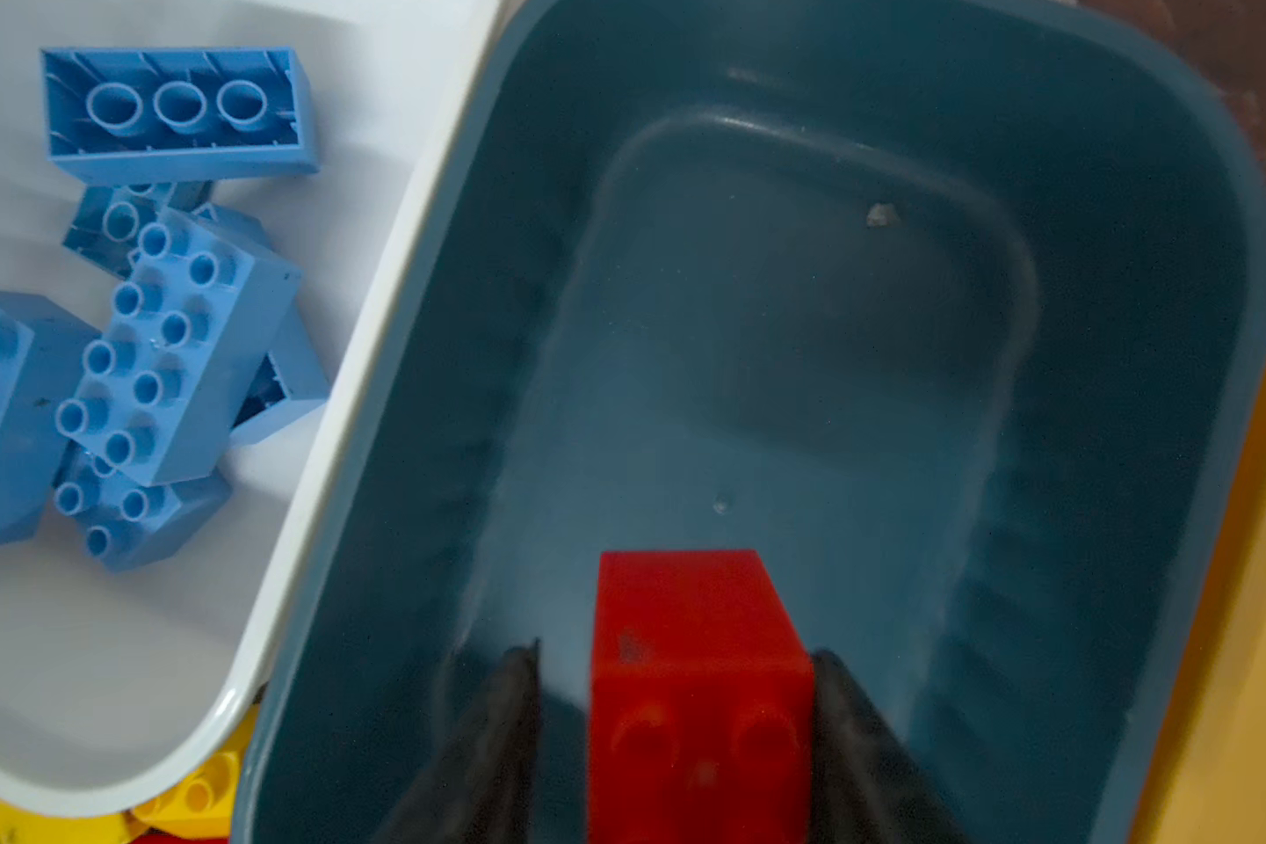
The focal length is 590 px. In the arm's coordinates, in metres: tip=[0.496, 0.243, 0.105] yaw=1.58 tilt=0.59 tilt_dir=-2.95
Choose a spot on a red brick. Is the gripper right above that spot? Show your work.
Red brick: pixel (689, 600)
Where the gripper would land: (666, 675)
Error right in the picture ≈ 0.004 m
Error up in the picture ≈ 0.012 m
Picture right, in the arm's axes = (cos(yaw), sin(yaw)) = (cos(1.58), sin(1.58)) = (-0.009, 1.000)
Picture up, in the arm's axes = (-sin(yaw), cos(yaw)) = (-1.000, -0.009)
Move = error right * picture right + error up * picture up = 0.004 * (-0.009, 1.000) + 0.012 * (-1.000, -0.009) = (-0.012, 0.004) m
New position = tip + move = (0.496, 0.243) + (-0.012, 0.004) = (0.484, 0.247) m
Distance to move = sqrt((-0.012)^2 + 0.004^2) = 0.013 m
Lined up (within 0.02 m)? 0.013 < 0.02, so yes
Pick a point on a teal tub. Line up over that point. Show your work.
Teal tub: pixel (1119, 79)
Where the gripper would land: (666, 675)
Error right in the picture ≈ 0.090 m
Error up in the picture ≈ 0.102 m
Picture right, in the arm's axes = (cos(yaw), sin(yaw)) = (cos(1.58), sin(1.58)) = (-0.009, 1.000)
Picture up, in the arm's axes = (-sin(yaw), cos(yaw)) = (-1.000, -0.009)
Move = error right * picture right + error up * picture up = 0.090 * (-0.009, 1.000) + 0.102 * (-1.000, -0.009) = (-0.103, 0.089) m
New position = tip + move = (0.496, 0.243) + (-0.103, 0.089) = (0.393, 0.332) m
Distance to move = sqrt((-0.103)^2 + 0.089^2) = 0.136 m
Lined up already (within 0.02 m)? 0.136 >= 0.02, so no
